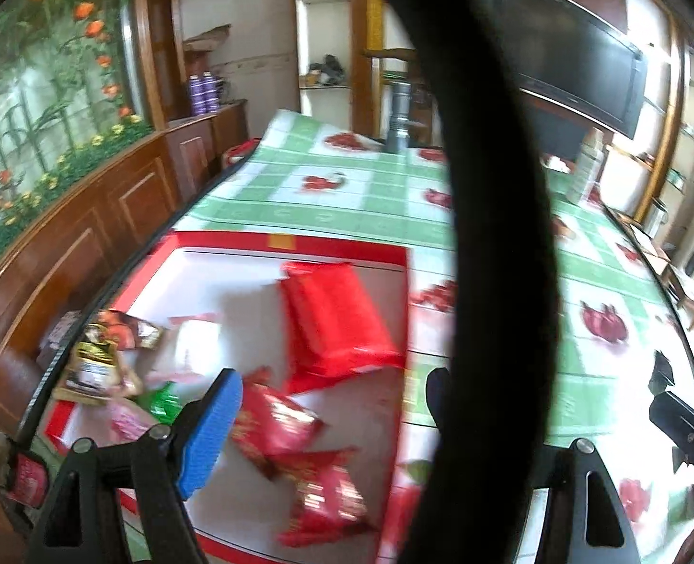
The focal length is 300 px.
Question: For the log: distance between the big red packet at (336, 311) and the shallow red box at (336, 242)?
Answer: approx. 9.2cm

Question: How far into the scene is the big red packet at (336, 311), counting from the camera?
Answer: approx. 20.1cm

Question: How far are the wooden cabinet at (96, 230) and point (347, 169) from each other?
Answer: approx. 90.3cm

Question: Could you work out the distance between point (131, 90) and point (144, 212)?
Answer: approx. 56.3cm

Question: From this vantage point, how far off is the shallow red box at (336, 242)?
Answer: approx. 27.3cm

